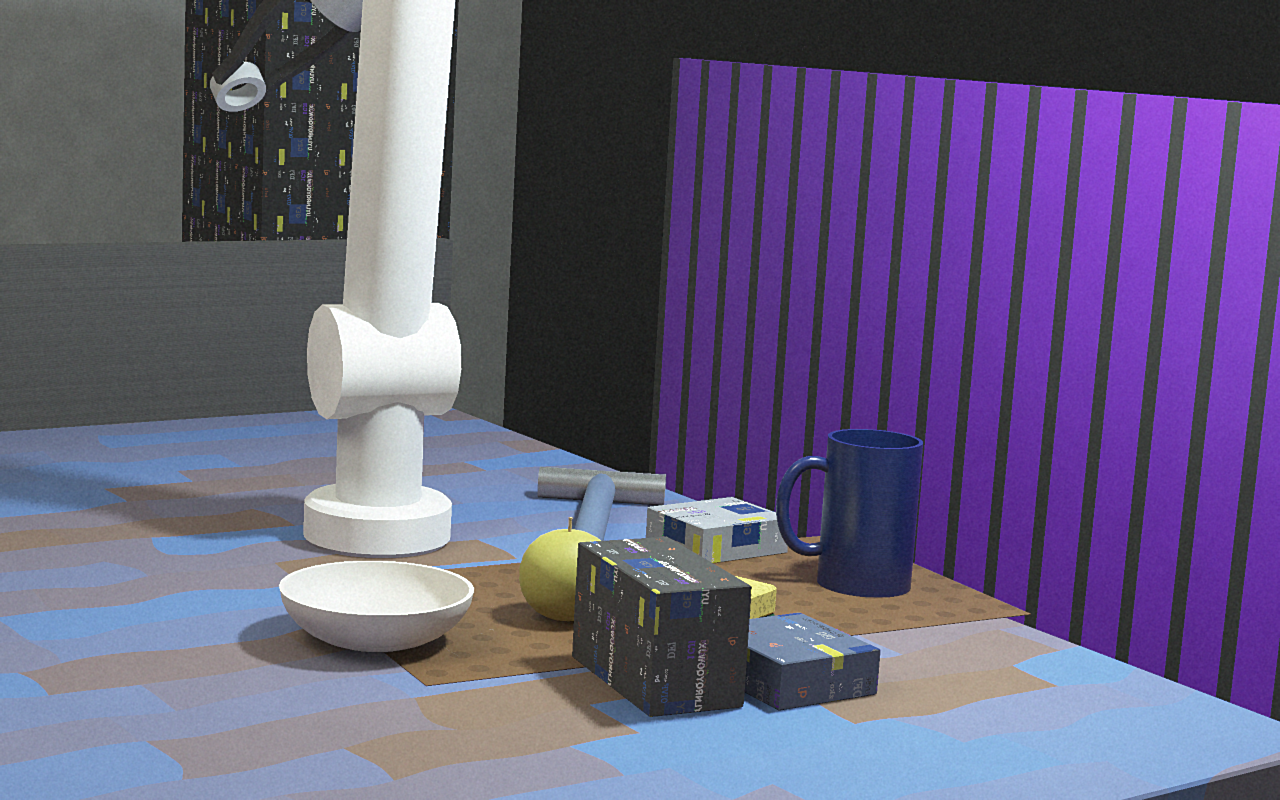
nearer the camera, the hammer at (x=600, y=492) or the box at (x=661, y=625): the box
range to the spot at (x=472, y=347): 19.2 ft
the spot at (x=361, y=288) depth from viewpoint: 4.9 ft
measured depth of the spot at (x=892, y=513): 4.8 ft
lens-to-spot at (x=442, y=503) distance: 5.1 ft
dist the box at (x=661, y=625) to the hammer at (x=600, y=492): 1.6 ft
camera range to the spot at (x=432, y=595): 4.5 ft
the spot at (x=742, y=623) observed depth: 4.0 ft
